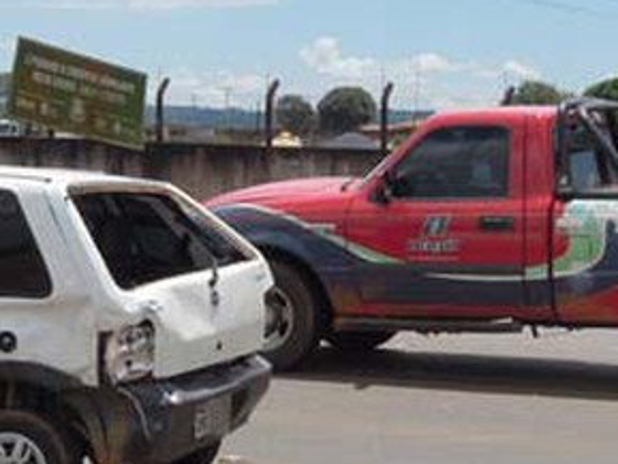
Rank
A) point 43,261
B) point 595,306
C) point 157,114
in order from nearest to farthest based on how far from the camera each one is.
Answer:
point 43,261 → point 595,306 → point 157,114

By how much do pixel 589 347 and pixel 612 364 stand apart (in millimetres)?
919

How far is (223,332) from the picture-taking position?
299 inches

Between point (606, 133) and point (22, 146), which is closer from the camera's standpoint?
point (606, 133)

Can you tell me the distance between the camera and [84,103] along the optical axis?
1122 inches

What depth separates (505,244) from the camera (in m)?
11.4

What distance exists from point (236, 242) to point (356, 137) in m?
22.3

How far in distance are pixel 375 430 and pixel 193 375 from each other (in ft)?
8.83

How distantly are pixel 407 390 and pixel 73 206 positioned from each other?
4.75 m

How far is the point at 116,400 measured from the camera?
6.88 meters

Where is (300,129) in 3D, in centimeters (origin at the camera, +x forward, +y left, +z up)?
(3162, 15, 183)

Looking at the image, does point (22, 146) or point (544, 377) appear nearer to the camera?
point (544, 377)

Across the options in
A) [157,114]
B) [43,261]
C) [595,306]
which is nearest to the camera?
[43,261]

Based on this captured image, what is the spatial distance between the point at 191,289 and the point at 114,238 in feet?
1.26

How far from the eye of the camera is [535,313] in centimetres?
1142

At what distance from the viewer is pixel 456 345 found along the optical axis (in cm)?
1382

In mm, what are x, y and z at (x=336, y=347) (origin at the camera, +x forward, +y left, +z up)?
(13122, -207, -858)

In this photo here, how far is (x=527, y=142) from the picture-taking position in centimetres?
1148

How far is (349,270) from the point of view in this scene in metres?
11.9

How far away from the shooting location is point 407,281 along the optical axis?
1173cm

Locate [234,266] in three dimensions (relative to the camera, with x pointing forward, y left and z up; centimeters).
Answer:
(794, 34, -15)

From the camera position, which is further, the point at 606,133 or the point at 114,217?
the point at 606,133

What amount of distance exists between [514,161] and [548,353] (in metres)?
2.30
